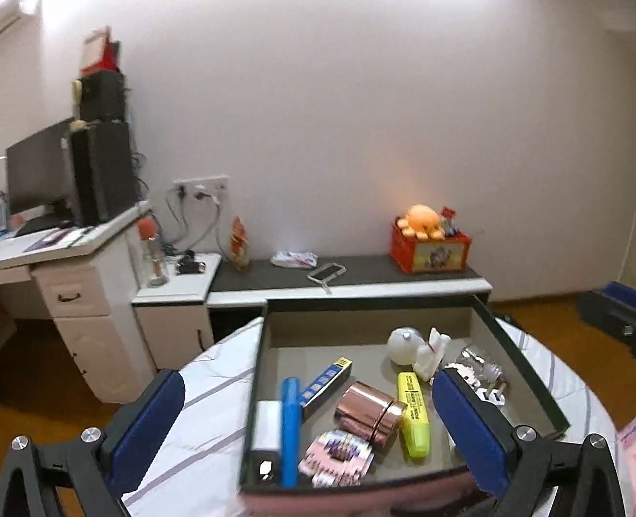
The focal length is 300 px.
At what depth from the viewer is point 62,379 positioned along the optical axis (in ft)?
3.294

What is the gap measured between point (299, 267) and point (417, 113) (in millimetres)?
875

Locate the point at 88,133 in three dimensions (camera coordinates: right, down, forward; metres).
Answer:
(-0.762, -0.447, 0.719)

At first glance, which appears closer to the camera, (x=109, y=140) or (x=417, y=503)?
(x=417, y=503)

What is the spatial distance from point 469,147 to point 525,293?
1118 mm

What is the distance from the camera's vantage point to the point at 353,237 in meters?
1.374

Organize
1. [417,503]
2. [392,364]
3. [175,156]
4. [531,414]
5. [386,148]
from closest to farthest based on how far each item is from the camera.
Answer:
1. [417,503]
2. [531,414]
3. [392,364]
4. [175,156]
5. [386,148]

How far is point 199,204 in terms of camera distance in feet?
3.940

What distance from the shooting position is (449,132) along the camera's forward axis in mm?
1225

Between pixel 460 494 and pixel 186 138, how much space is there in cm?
133.8

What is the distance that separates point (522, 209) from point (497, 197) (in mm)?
227

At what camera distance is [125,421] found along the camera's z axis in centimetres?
6.4

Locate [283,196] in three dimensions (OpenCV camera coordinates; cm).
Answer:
(-14.7, -26.7, 125.7)

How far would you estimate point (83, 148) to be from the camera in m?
0.733

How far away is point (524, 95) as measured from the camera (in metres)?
1.160

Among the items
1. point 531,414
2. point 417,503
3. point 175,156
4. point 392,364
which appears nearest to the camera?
point 417,503

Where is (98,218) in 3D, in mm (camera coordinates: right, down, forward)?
(-770, -161, 843)

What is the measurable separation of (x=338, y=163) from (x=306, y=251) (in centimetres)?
42.4

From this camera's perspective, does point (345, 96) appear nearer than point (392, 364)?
No

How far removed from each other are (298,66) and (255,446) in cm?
126.4

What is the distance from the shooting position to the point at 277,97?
108.5 cm

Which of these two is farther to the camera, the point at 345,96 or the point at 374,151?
the point at 374,151

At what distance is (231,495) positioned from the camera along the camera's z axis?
0.570 ft
